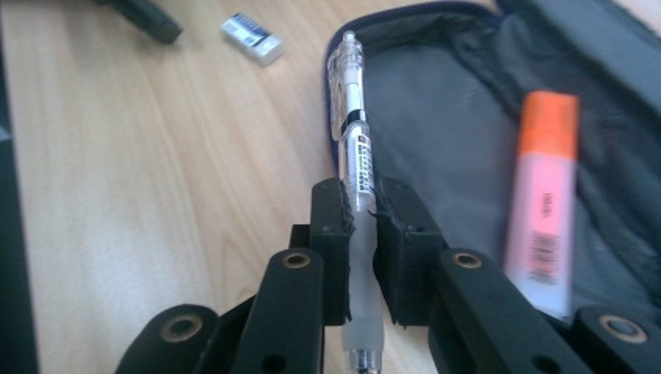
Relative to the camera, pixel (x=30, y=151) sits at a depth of 206 millimetres.
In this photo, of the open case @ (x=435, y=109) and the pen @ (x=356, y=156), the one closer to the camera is the pen.
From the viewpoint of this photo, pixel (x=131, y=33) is 246 millimetres away.
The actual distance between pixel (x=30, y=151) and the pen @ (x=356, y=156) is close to 219 millimetres.
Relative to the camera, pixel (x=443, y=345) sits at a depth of 66 millimetres.
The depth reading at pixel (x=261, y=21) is 249 millimetres.
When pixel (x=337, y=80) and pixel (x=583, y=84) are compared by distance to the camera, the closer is pixel (x=337, y=80).
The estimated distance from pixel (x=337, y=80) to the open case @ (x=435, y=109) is 105 millimetres.
